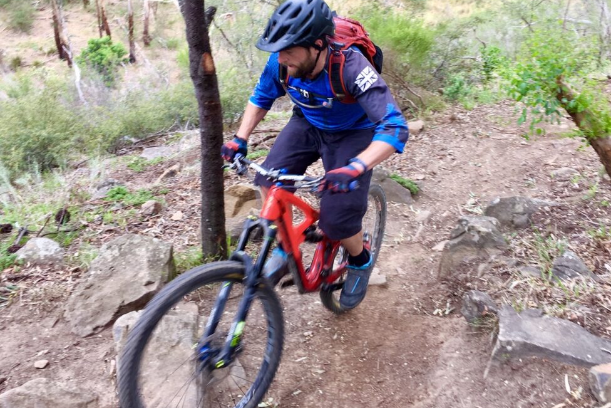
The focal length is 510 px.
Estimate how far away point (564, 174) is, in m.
5.555
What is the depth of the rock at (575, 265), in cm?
337.1
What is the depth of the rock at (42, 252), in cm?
393.6
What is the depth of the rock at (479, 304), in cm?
323.4
